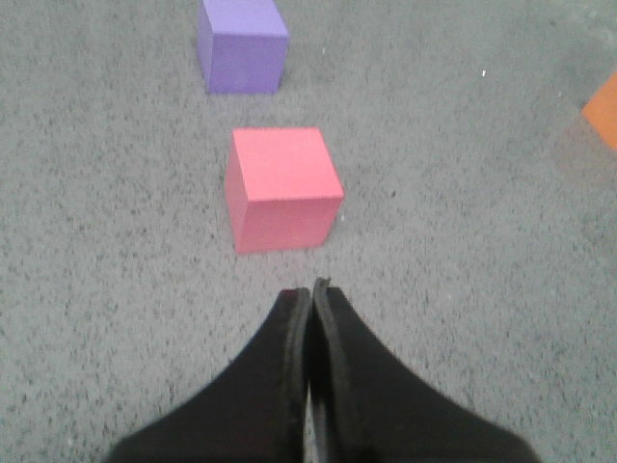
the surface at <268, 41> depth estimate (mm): 376
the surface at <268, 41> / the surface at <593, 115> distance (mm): 356
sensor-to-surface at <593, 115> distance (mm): 502
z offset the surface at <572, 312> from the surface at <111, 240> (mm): 45
